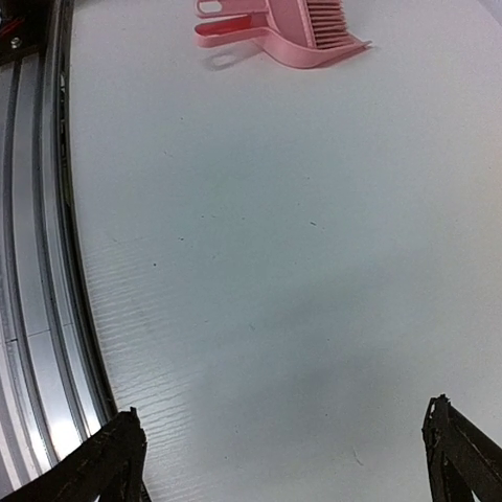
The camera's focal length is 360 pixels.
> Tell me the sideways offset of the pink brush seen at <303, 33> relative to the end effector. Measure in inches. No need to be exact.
My estimate is 1 in to the right.
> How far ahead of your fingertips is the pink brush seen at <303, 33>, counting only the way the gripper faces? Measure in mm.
The pink brush seen at <303, 33>: 334 mm.
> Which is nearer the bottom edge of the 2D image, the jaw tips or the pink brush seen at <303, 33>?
The jaw tips are closer to the bottom edge than the pink brush seen at <303, 33>.
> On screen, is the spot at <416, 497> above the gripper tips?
No.
